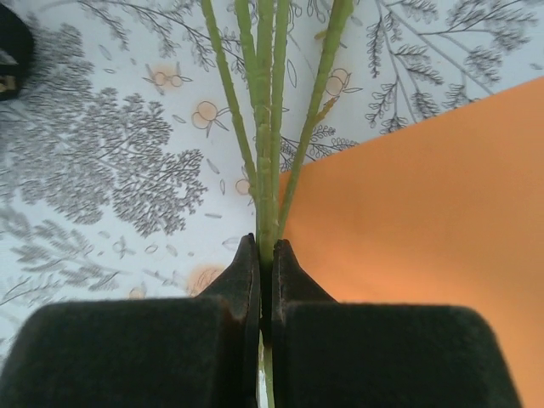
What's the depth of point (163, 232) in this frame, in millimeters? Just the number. 188
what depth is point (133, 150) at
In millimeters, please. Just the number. 183
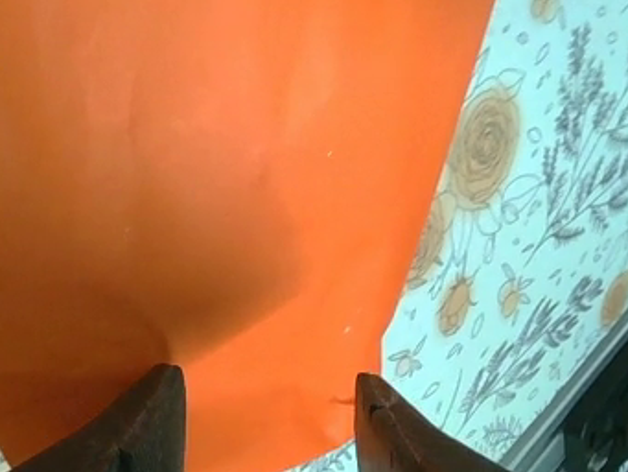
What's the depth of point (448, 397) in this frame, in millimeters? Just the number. 271
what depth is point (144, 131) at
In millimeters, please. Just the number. 135
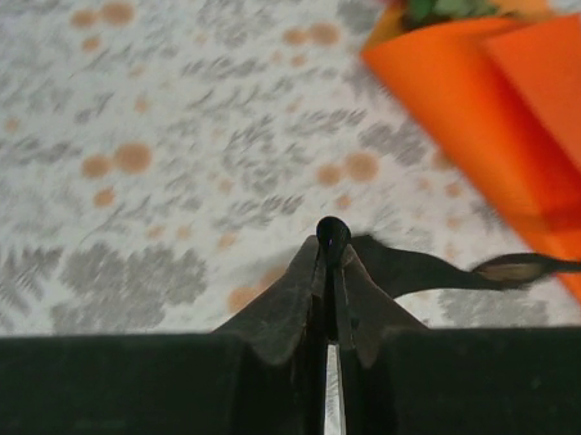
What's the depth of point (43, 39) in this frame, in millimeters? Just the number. 611
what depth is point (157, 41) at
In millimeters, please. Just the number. 626
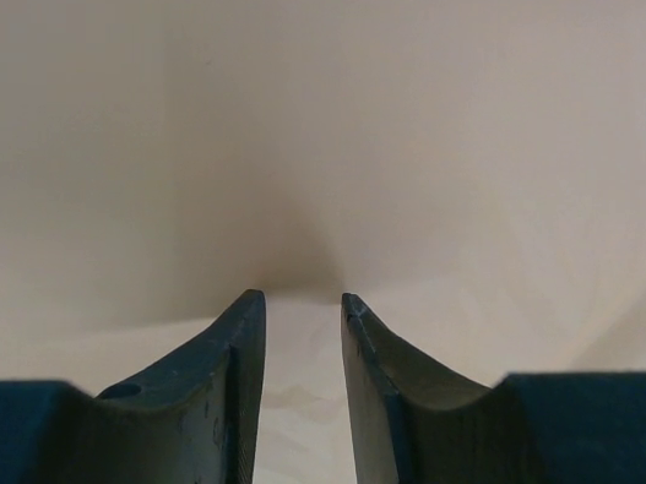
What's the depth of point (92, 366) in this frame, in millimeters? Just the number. 144
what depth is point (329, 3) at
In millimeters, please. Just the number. 128
